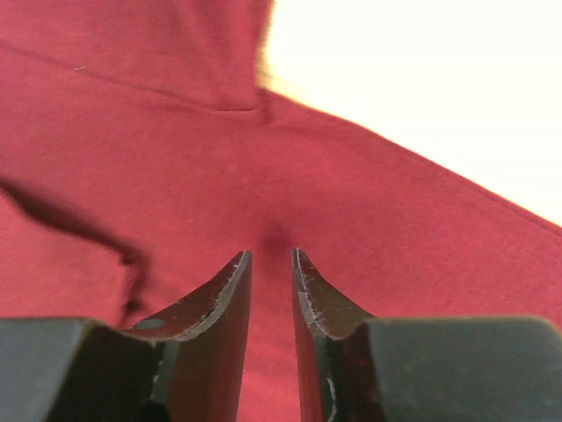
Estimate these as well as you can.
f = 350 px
**Question:** Estimate the camera's range to the spot at pixel (403, 88).
**Answer:** around 5.6 inches

**Question:** Find out if the spot at pixel (302, 18) is farther than 10 inches from the camera
**Answer:** no

**Question:** Distance of the spot at pixel (365, 189) from the lens?
**Answer:** around 6.5 inches

**Question:** Estimate the depth separation of the spot at pixel (480, 122) relative to the spot at pixel (363, 386).
**Answer:** around 4.2 inches

**Question:** What's the distance from my viewpoint to the spot at pixel (270, 397)?
**Answer:** around 8.2 inches

